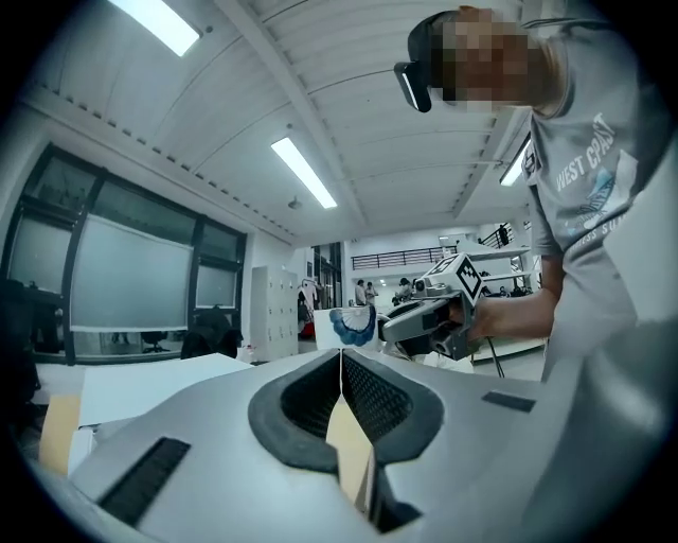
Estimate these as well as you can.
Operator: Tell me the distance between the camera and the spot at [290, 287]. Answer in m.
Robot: 3.11 m.
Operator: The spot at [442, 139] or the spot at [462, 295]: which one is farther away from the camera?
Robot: The spot at [442, 139].
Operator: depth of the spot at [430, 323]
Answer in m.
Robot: 0.19 m.
